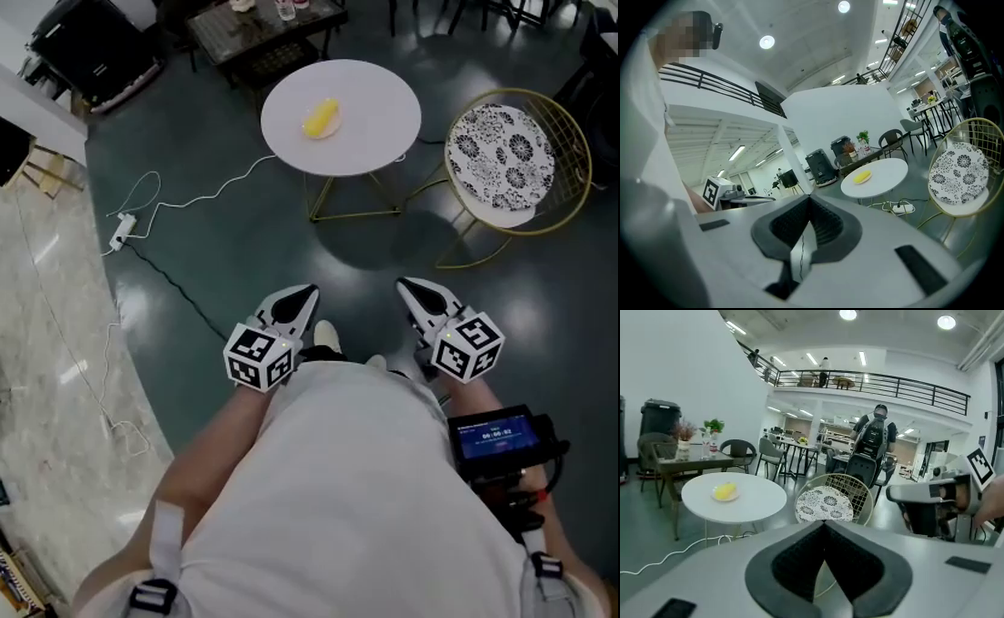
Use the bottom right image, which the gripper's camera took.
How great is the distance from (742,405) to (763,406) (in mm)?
744

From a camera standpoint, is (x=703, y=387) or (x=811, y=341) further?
(x=811, y=341)

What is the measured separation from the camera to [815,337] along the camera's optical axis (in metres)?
4.425

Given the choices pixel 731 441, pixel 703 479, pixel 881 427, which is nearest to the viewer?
pixel 703 479

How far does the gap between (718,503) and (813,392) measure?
5357 millimetres

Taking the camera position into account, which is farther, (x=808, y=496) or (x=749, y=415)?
(x=749, y=415)

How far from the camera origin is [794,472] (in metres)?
3.315

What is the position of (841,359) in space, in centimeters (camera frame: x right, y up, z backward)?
(139.2, 507.0, -553.8)

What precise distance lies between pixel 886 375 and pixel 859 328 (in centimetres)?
210.3

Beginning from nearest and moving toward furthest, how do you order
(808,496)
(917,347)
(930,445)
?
(808,496) < (917,347) < (930,445)

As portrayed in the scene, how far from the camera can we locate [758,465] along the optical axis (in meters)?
2.508

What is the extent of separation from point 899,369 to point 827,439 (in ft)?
12.620

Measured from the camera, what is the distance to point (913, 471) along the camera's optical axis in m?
6.512

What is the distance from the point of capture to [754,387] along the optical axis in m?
3.232

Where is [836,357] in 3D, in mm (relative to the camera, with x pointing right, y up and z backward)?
(1111, 5156, -5466)

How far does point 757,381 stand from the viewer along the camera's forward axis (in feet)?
10.590

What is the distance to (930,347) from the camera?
277.4 cm

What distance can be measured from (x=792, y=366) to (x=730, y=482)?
27.880 feet

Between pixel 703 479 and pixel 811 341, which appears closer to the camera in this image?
pixel 703 479

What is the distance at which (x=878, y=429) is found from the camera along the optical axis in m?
1.326

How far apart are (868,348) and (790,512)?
6.385 m

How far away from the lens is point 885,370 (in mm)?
4033

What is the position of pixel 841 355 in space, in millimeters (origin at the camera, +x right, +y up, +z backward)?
(1343, 5076, -5287)
